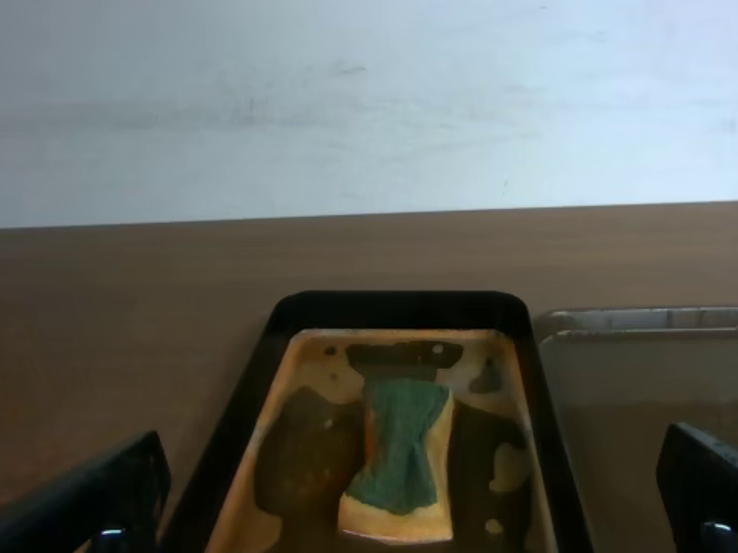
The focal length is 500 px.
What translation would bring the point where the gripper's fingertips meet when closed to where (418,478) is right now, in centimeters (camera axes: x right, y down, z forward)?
(1.8, 7.3, 16.7)

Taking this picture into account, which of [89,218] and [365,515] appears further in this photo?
[89,218]

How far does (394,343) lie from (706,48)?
489 mm

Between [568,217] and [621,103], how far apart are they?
5.65 inches

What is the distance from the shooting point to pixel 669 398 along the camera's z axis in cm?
32.3

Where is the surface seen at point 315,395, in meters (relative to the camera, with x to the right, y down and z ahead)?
(-0.036, 0.082, 0.348)

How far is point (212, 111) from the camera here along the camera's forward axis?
0.579 metres

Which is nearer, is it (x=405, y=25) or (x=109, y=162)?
(x=405, y=25)

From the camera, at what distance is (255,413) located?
329 millimetres

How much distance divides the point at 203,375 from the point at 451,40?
41.7cm

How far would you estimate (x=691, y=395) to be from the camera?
1.059ft

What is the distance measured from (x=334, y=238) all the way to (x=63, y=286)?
0.273m

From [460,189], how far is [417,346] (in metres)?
0.289

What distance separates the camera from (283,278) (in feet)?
1.654

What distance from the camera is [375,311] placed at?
0.400 m

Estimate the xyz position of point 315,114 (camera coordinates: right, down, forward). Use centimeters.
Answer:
(-5.9, -18.4, 57.5)

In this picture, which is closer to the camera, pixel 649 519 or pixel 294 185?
pixel 649 519

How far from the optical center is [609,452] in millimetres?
290

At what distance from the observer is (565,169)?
594 mm

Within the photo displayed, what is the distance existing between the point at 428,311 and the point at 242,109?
13.36 inches

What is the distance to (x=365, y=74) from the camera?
553 mm

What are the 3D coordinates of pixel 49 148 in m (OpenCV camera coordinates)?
(-0.364, -0.148, 0.607)

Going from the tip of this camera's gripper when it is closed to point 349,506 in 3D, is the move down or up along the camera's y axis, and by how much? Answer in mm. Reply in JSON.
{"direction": "down", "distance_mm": 83}

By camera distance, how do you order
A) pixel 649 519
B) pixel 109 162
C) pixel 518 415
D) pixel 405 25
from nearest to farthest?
pixel 649 519
pixel 518 415
pixel 405 25
pixel 109 162

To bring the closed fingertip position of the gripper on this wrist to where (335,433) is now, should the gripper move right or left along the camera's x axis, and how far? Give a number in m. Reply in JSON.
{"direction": "left", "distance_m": 0.028}

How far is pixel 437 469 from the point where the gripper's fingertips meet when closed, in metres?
0.192

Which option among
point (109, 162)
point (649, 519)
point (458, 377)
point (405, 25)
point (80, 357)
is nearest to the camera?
point (649, 519)
